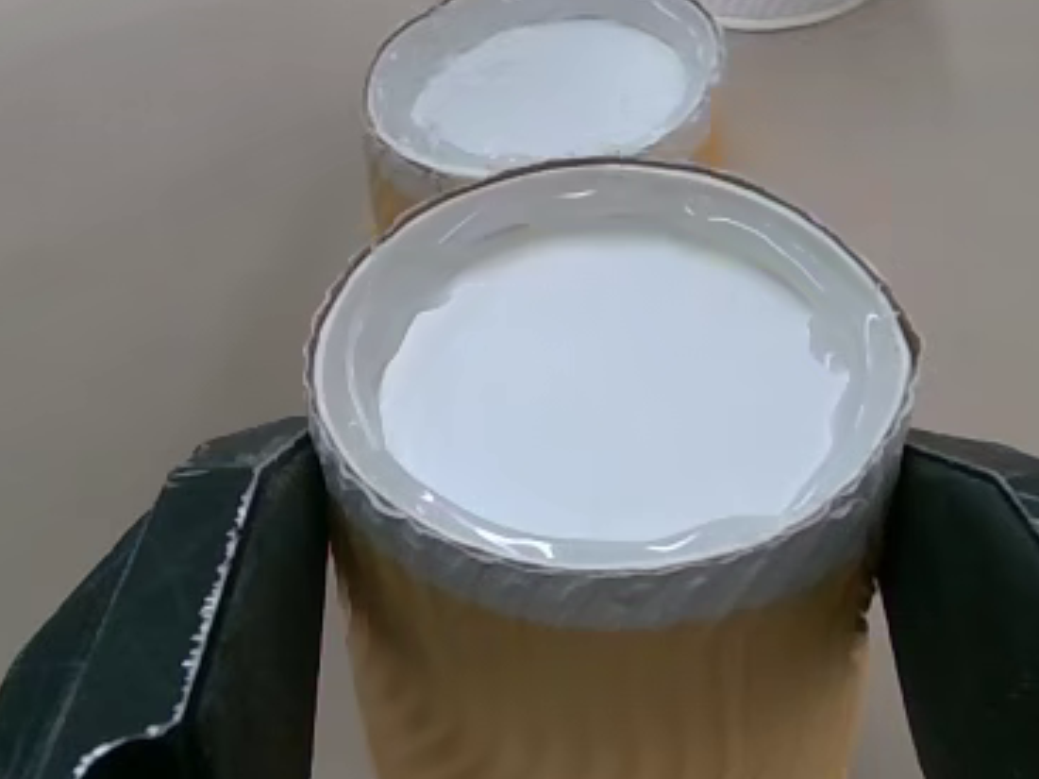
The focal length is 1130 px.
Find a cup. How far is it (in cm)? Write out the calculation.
Pixel: (615, 383)
Edge pixels: (332, 501), (870, 593)
Span in the image = √((870 - 332)² + (593 - 501)²) = 546 px
Physical span ≈ 4.7 cm
Distance = focal length · physical span / span in the image = 1130 · 4.7 / 546 = 9.7 cm
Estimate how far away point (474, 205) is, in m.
0.114
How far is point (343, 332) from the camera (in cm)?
10.3
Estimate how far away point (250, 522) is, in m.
0.078
